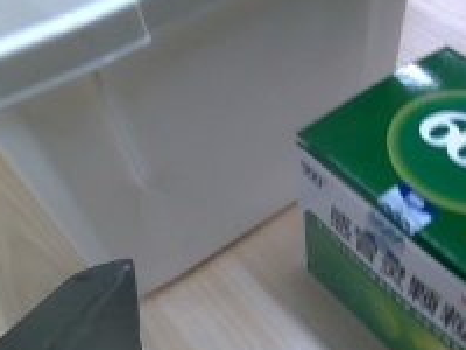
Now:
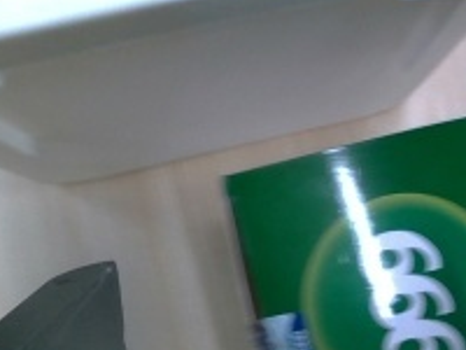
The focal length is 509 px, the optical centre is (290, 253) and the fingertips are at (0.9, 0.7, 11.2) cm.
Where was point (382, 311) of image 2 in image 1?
[460, 159]
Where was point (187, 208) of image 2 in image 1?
[258, 276]
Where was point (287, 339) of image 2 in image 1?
[404, 202]
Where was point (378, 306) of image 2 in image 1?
[455, 157]
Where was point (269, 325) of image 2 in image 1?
[384, 201]
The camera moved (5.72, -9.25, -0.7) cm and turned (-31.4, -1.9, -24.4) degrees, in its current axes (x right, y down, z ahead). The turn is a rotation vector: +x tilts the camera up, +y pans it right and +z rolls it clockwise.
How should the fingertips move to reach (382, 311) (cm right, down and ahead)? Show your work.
In image 1: (460, 159)
Lens distortion: small
Corrected for the turn = (460, 159) rotated by (31.4, 1.9, 24.4) degrees = (625, -74)
Parallax in y = -74 − 311 = -385 px
Pixels from centre = -74 − 253 = -327 px
Depth = (focal length × move down − pixels from centre × move ahead) ÷ parallax = (509 × (-9.25) − (-327) × (-0.7)) ÷ (-385) = (-4708.25 − 228.9) ÷ (-385) = -4937.15 ÷ (-385) = 12.8 cm
Right of the camera = (x − centre x) × depth ÷ focal length = (382 − 290) × 12.8 ÷ 509 = 2.3 cm
Down from the camera = (y − centre y) × depth ÷ focal length = (311 − 253) × 12.8 ÷ 509 = 1.5 cm
From the fingertips = (right, down, depth) − fingertips = (2.3, 1.5, 12.8) − (0.9, 0.7, 11.2) = (1.4, 0.8, 1.6) cm
Between the fingers? maybe
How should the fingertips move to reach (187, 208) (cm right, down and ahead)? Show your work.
In image 1: (258, 276)
Lens distortion: small
Corrected for the turn = (258, 276) rotated by (31.4, 1.9, 24.4) degrees = (330, -32)
Parallax in y = -32 − 208 = -240 px
Pixels from centre = -32 − 253 = -285 px
Depth = (focal length × move down − pixels from centre × move ahead) ÷ parallax = (509 × (-9.25) − (-285) × (-0.7)) ÷ (-240) = (-4708.25 − 199.5) ÷ (-240) = -4907.75 ÷ (-240) = 20.4 cm
Right of the camera = (x − centre x) × depth ÷ focal length = (187 − 290) × 20.4 ÷ 509 = -4.1 cm
Down from the camera = (y − centre y) × depth ÷ focal length = (208 − 253) × 20.4 ÷ 509 = -1.8 cm
From the fingertips = (right, down, depth) − fingertips = (-4.1, -1.8, 20.4) − (0.9, 0.7, 11.2) = (-5.0, -2.5, 9.2) cm
Between the fingers? no
